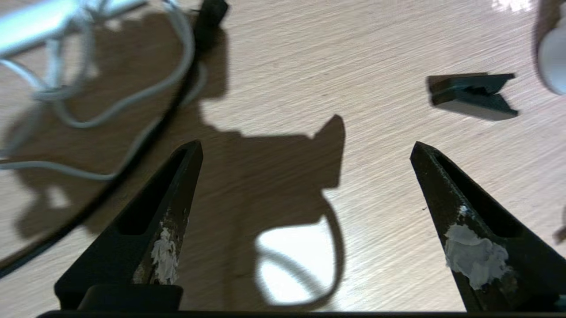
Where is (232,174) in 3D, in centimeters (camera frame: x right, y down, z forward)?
(-3.3, 0.8, 18.6)

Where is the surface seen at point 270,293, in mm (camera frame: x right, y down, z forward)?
(-9, 86, 189)

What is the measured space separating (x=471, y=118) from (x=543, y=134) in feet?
0.226

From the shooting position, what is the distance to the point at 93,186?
6.41 inches

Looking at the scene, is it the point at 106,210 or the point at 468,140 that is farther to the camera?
the point at 468,140

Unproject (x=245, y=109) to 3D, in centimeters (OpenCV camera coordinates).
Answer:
(-2.5, -3.4, 18.5)

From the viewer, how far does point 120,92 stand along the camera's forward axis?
0.550 ft

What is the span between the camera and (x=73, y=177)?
161mm

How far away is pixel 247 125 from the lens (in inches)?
7.31

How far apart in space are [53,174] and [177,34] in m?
0.108

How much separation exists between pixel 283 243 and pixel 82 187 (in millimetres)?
124

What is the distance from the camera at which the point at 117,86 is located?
0.550 feet

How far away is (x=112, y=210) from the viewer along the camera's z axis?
0.165 m

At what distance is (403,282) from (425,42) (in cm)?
17.9

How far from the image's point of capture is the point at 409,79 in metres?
0.211

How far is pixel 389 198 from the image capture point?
20.7 centimetres

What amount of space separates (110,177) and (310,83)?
0.446ft

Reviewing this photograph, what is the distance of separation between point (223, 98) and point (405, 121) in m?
0.130

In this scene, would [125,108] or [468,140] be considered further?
[468,140]

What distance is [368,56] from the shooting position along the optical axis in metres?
0.203
